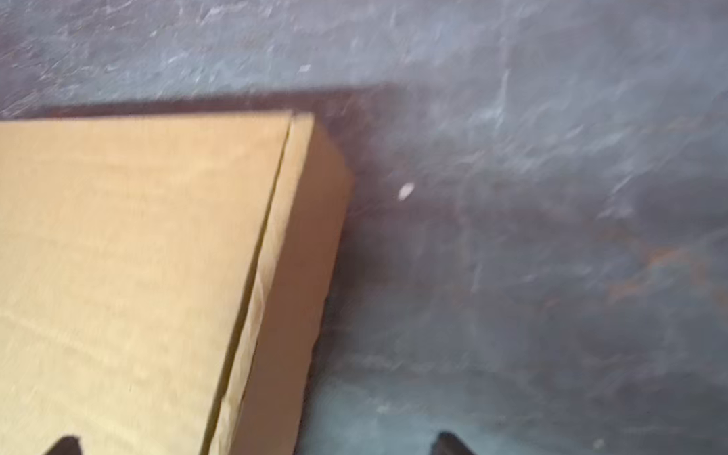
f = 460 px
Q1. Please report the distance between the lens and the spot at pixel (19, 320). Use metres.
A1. ~0.188 metres

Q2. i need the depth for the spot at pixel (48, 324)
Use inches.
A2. ~7.2 inches

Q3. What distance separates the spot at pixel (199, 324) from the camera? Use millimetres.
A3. ~161 millimetres

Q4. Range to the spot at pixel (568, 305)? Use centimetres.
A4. ~20.0 centimetres

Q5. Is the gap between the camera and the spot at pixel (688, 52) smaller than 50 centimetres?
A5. yes

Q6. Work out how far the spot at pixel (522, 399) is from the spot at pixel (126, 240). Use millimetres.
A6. ~170 millimetres

